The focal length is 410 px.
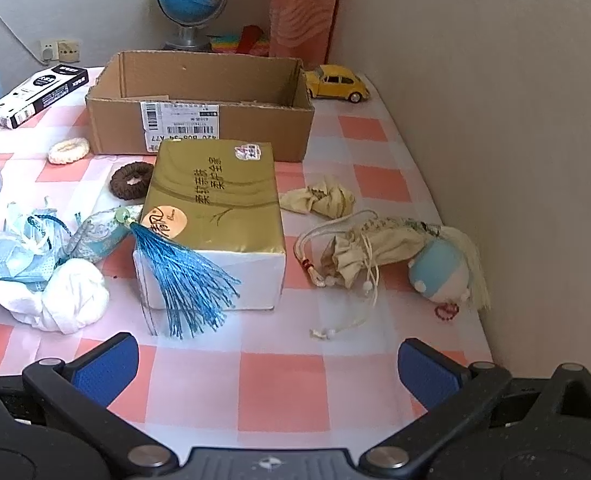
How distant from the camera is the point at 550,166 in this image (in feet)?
0.791

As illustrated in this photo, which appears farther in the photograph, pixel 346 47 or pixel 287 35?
pixel 287 35

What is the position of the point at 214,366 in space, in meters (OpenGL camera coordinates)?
(-0.051, -0.081, -0.245)

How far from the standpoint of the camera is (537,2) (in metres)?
0.231

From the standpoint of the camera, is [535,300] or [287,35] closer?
[535,300]

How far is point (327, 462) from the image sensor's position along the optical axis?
60 millimetres

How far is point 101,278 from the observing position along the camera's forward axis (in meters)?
0.255

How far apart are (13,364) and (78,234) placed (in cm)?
10.3

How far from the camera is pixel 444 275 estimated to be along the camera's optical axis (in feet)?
0.933

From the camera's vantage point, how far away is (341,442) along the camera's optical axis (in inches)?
8.64

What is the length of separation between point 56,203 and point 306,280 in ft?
0.784

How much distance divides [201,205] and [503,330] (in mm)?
245

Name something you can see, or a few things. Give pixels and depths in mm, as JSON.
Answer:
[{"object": "cardboard box", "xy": [197, 112], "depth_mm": 359}]

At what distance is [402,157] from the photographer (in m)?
0.456

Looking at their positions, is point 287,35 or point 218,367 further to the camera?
point 287,35

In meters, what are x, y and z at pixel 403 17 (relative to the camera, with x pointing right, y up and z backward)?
(0.156, 0.313, -0.495)

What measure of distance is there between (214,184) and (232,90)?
9.66 inches

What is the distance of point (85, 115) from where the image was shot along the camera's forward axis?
0.444 metres
